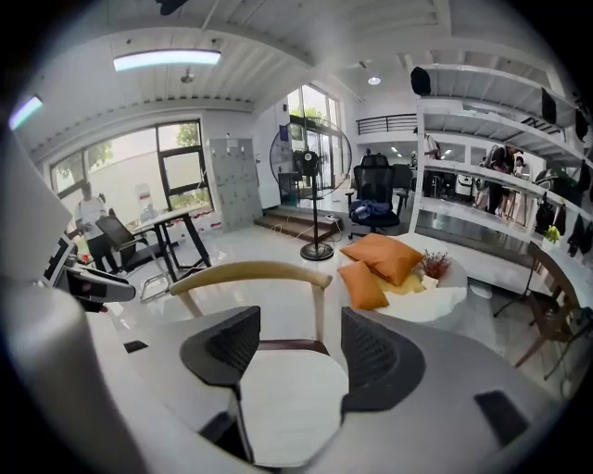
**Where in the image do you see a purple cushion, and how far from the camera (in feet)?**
not in frame

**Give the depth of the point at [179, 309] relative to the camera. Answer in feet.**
3.2

